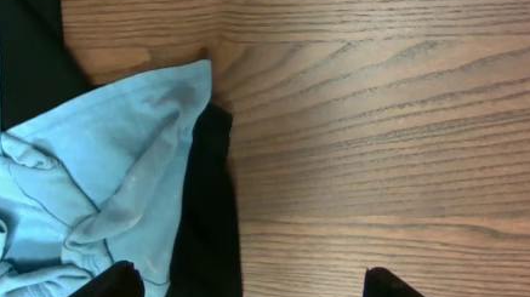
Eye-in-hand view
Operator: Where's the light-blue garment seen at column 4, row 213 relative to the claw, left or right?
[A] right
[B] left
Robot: B
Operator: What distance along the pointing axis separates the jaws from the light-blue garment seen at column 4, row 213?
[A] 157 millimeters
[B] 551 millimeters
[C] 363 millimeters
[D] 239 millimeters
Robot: A
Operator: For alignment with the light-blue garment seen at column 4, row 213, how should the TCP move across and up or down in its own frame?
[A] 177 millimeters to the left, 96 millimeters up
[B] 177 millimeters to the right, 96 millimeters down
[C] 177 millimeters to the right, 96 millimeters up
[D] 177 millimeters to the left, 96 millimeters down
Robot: D
